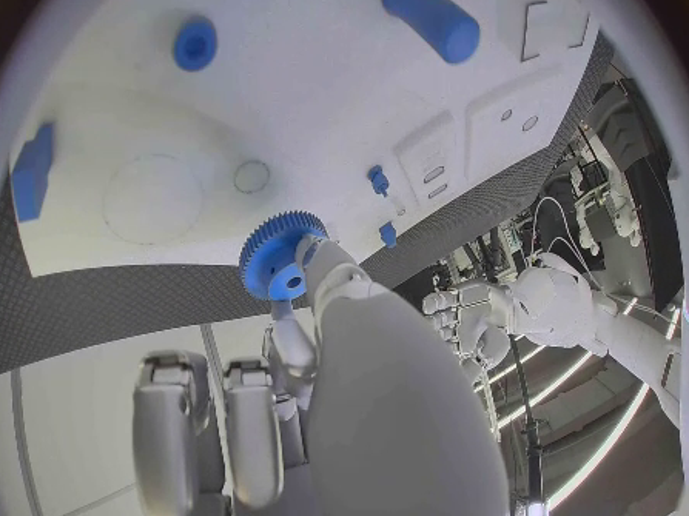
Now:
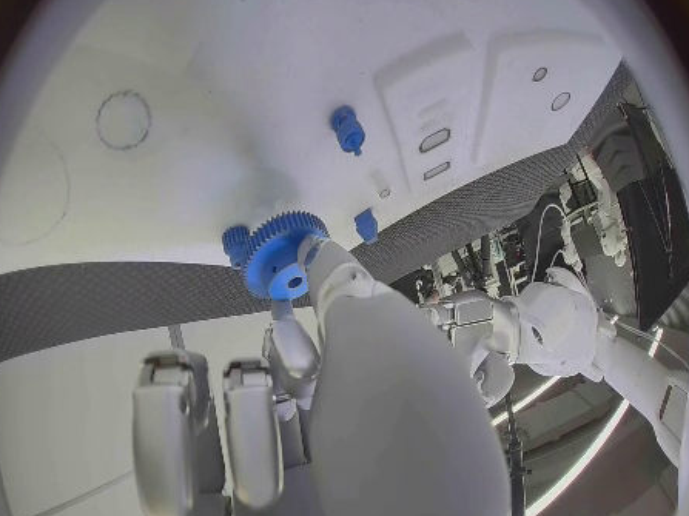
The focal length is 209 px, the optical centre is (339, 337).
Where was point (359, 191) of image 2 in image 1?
[383, 211]
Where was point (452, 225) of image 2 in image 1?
[457, 226]
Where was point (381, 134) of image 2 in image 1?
[398, 178]
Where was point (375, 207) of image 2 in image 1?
[394, 220]
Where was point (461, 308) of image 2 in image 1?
[464, 293]
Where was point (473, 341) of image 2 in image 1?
[476, 319]
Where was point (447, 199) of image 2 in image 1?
[450, 207]
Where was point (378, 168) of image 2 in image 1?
[396, 196]
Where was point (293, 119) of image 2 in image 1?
[346, 176]
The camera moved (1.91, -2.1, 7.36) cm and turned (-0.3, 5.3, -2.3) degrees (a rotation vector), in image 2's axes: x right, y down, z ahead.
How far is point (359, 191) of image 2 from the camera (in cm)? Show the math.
In image 1: (383, 211)
Lens distortion: too large to triangulate
Depth by eye ≈ 16.1 cm
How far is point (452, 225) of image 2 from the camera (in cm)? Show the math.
In image 1: (457, 226)
Lens distortion: too large to triangulate
Depth by eye ≈ 32.4 cm
